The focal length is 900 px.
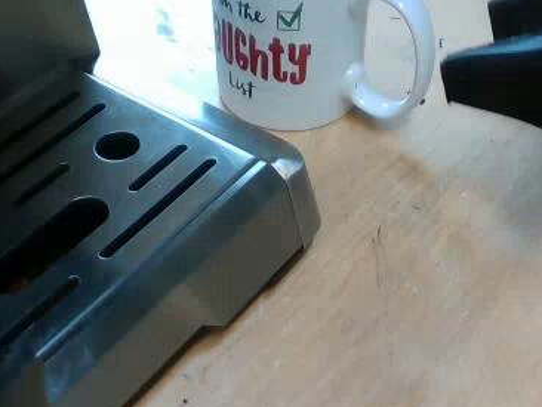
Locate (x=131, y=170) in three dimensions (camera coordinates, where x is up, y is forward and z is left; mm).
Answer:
(13, 367, 57)

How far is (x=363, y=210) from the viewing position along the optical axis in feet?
1.415

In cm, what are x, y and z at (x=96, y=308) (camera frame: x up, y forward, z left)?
(-3.7, 31.5, 6.1)

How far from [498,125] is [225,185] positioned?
18.6cm

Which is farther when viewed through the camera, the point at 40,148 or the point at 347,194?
the point at 347,194

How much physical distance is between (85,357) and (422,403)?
0.134 metres

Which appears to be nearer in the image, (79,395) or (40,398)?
(40,398)

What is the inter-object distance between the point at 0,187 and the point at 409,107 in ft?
0.682

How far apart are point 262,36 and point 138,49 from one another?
0.120m

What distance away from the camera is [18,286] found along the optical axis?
0.332 meters

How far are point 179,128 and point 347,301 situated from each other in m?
0.105

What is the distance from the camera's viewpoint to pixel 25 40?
0.390 metres

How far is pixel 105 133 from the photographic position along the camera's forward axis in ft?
1.258

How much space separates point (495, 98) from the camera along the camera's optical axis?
0.364 metres

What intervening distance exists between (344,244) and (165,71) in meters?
0.164

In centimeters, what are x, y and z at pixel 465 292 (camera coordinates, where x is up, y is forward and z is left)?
(-3.9, 39.5, -8.6)

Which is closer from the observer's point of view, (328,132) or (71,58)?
(71,58)

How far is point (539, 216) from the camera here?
429 millimetres

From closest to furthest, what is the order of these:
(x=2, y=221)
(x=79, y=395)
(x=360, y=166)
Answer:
(x=79, y=395), (x=2, y=221), (x=360, y=166)

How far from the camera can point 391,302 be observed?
0.391m

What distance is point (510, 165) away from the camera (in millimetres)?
455

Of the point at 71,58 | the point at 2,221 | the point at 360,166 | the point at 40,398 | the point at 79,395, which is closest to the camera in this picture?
the point at 40,398

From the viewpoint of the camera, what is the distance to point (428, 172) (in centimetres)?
45.1
